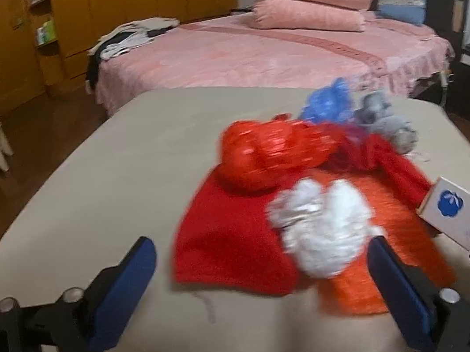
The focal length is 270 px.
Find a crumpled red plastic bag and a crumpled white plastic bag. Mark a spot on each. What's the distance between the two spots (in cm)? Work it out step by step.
Crumpled red plastic bag: pixel (265, 151), depth ~ 15.3 cm
Crumpled white plastic bag: pixel (322, 226), depth ~ 14.8 cm
Difference in the image plane ~ 5.3 cm
Depth difference = 15.3 - 14.8 = 0.5 cm
Distance = sqrt(difference in the image plane**2 + depth difference**2) = sqrt(5.3**2 + 0.5**2) = 5.3 cm
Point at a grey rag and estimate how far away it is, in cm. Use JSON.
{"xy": [388, 120], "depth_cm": 24.1}
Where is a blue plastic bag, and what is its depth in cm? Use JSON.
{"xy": [326, 102], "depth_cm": 22.9}
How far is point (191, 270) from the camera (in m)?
0.15
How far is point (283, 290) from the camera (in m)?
0.16
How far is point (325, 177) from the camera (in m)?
0.23
